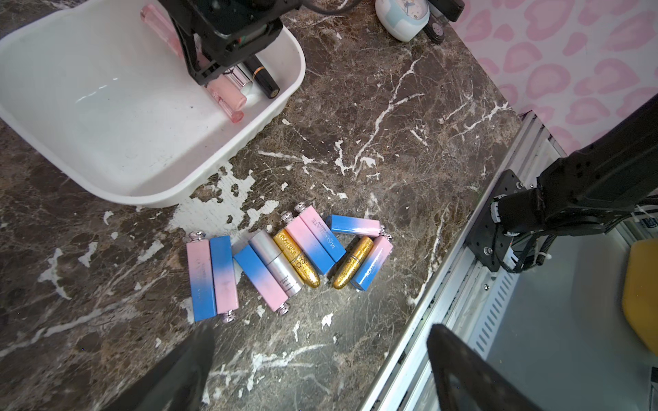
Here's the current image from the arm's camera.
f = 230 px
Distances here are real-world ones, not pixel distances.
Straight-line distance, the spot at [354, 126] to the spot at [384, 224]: 14.6 cm.
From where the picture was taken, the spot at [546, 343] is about 38.6 cm away.
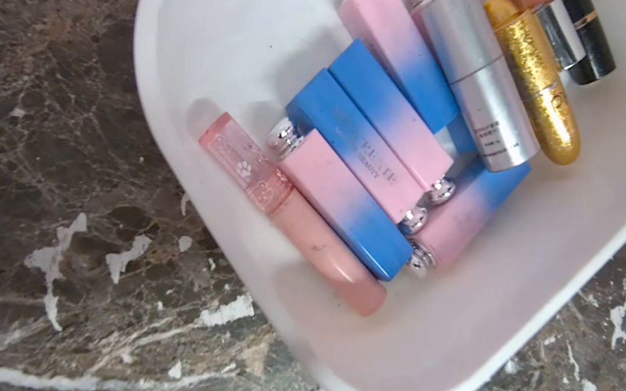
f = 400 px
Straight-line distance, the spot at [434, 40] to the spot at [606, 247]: 11.0 cm.
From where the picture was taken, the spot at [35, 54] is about 15.7 cm away.
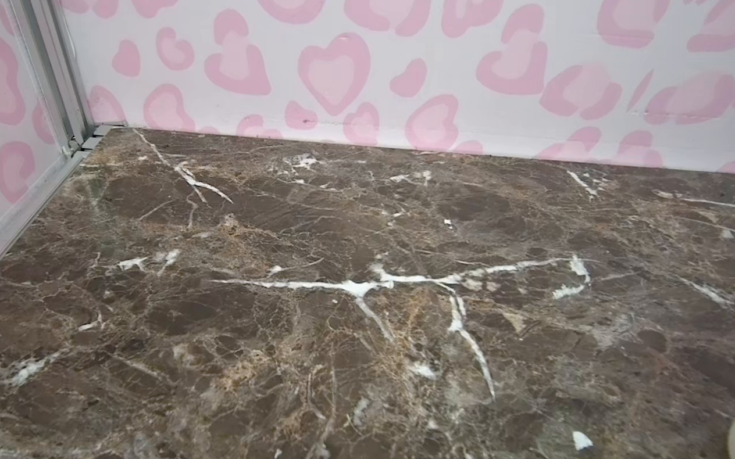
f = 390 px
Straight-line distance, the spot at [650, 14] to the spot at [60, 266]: 53.7 cm.
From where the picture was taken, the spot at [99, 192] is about 30.1 cm away.
